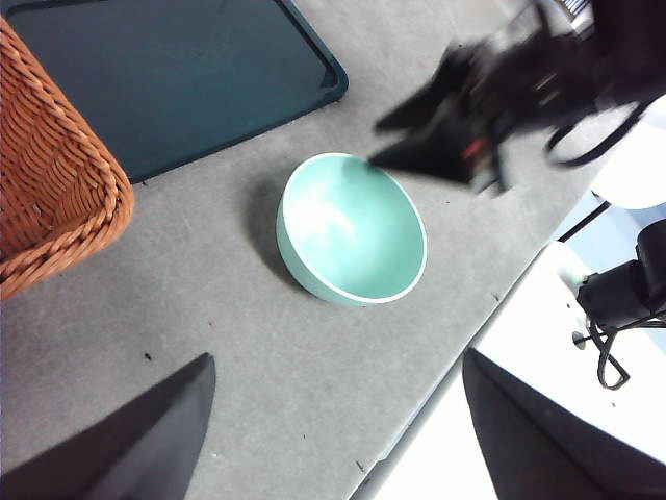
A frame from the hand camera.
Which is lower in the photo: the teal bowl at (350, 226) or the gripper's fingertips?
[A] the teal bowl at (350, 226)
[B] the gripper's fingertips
B
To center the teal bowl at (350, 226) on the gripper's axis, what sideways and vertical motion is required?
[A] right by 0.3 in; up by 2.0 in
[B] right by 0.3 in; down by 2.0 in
B
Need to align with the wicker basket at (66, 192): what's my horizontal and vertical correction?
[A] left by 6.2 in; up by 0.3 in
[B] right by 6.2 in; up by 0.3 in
A
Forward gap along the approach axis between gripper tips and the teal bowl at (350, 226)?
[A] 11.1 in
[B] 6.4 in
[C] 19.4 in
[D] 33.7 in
A
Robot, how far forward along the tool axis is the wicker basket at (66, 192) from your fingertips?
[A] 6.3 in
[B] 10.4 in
A
